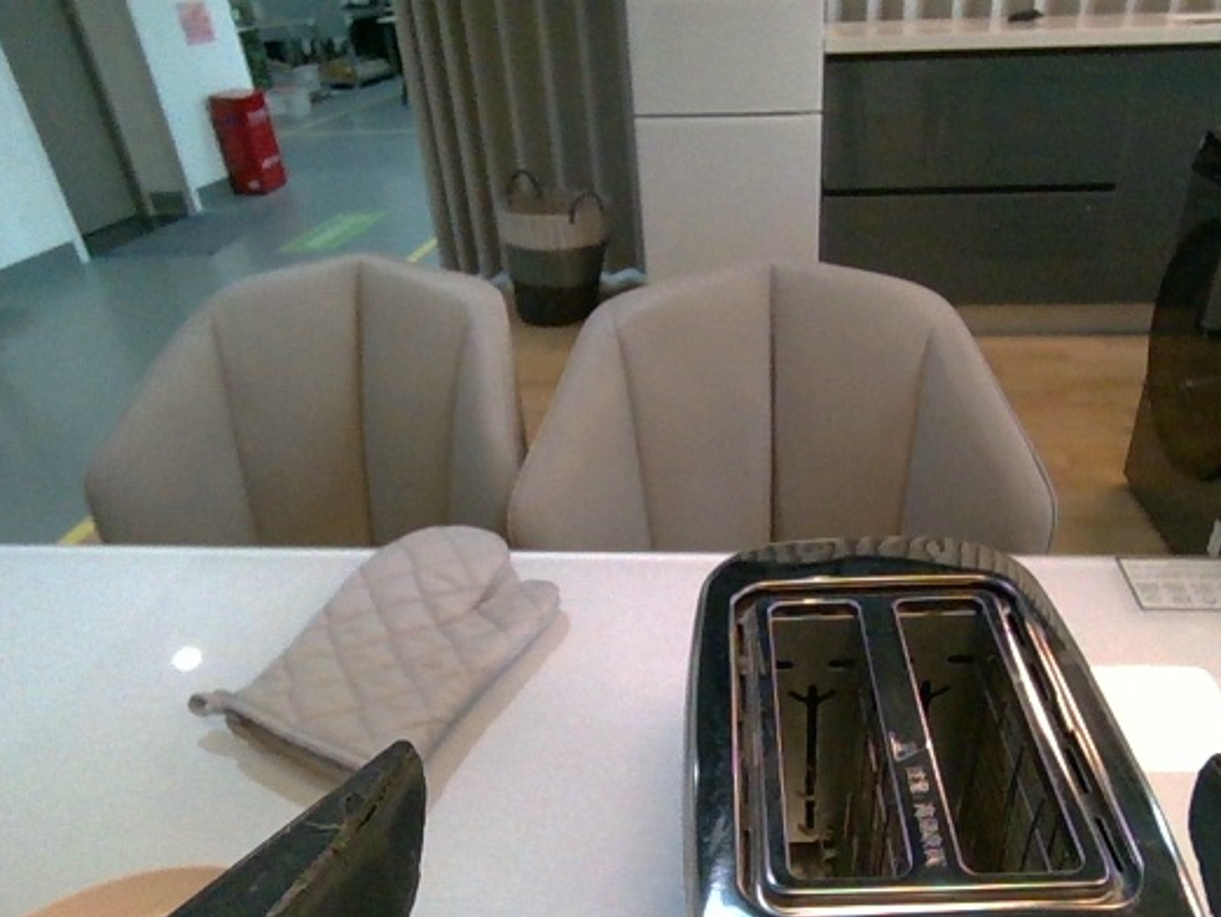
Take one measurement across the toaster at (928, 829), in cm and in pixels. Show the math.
True span ≈ 15.0 cm
Edge pixels: (686, 829), (1168, 829)
Span in pixels = 1168 − 686 = 482 px
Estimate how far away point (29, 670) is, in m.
0.660
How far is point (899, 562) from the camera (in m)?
0.410
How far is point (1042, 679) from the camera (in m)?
0.356
